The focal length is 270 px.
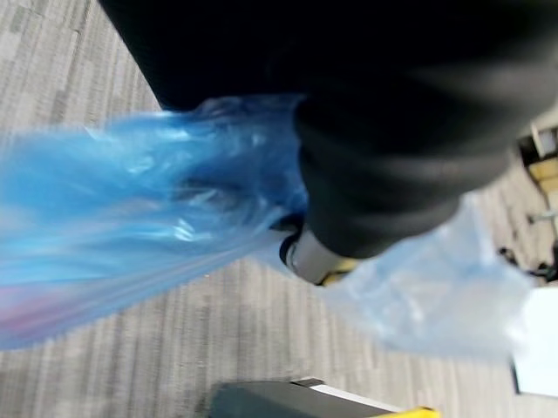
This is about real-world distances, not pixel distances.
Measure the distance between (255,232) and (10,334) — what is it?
0.13 metres

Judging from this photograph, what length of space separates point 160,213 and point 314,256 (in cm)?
7.5

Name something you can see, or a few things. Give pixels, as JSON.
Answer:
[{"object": "bag", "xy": [132, 219]}]

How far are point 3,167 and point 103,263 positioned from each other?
0.196ft

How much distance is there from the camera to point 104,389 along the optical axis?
1.645 feet

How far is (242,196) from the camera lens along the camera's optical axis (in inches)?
5.02

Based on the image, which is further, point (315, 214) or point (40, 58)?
point (40, 58)

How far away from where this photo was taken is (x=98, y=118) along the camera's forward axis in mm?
578

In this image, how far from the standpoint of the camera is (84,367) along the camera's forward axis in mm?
489

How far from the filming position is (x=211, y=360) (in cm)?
63.1

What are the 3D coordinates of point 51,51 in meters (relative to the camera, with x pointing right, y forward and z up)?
(-0.473, 0.545, 0.352)

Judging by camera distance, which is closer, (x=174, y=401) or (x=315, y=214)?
(x=315, y=214)

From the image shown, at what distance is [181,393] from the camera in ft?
1.91

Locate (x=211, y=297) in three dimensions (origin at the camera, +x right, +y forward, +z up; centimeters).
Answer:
(-17.7, 65.6, -17.5)

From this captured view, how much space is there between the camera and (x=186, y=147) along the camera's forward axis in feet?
0.38

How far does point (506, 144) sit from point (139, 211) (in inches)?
5.37

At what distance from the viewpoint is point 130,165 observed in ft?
0.39

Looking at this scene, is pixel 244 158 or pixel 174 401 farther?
pixel 174 401
